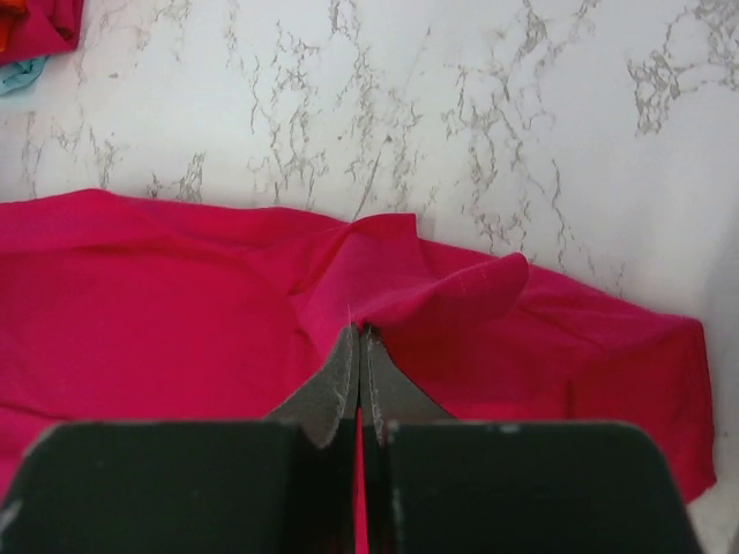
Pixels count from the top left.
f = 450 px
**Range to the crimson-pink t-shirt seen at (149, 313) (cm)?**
Roughly 35.0 centimetres.

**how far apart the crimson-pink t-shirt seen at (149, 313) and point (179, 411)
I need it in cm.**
Roughly 8.2 centimetres.

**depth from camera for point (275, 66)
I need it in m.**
Roughly 0.357 metres.

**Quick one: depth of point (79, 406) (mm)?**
Roughly 355 millimetres.

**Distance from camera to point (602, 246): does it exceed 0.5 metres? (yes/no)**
No.

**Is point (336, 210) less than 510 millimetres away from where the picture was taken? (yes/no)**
Yes.

